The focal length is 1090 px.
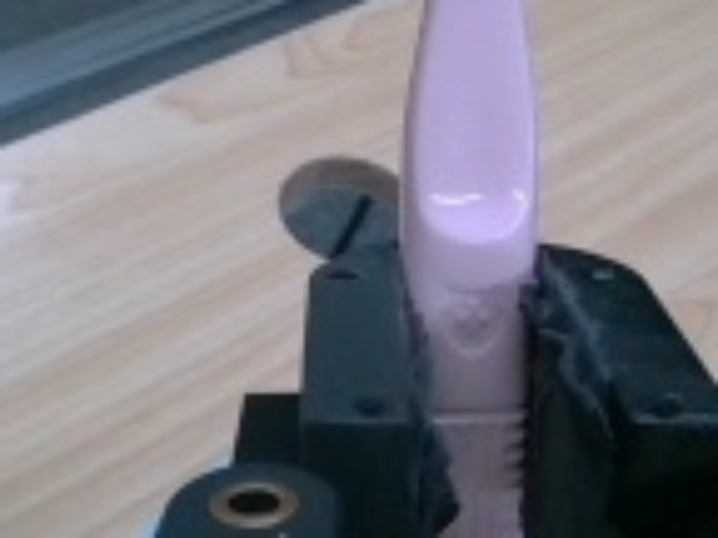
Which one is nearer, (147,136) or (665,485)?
(665,485)

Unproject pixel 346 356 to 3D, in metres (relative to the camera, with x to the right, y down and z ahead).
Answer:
(-0.001, 0.007, 0.087)

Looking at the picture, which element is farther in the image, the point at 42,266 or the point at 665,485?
the point at 42,266

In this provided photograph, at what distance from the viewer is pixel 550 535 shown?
0.298 ft

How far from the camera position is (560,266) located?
0.332 feet

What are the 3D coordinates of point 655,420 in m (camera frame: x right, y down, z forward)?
(0.021, 0.011, 0.077)

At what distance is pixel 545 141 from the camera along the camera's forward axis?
42.6 cm

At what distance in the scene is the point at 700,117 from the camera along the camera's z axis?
0.45 meters

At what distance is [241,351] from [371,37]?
167 millimetres

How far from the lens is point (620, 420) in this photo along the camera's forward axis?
0.08 meters

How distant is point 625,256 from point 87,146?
0.641 ft

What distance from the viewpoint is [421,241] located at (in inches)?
3.89

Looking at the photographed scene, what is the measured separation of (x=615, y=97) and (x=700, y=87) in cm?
4.2

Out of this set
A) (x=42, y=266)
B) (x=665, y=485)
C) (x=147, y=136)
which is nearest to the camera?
(x=665, y=485)

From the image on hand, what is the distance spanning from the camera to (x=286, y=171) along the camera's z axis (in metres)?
0.39

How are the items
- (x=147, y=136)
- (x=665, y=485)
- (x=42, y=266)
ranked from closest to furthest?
(x=665, y=485), (x=42, y=266), (x=147, y=136)

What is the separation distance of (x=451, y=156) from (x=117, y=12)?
138.3cm

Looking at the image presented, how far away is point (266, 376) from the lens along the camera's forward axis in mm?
333

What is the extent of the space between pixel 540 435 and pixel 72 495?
0.23 metres

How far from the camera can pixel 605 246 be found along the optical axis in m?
0.39

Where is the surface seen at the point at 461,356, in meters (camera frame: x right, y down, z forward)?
(0.009, 0.008, 0.099)

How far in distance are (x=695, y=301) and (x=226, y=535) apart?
340 millimetres
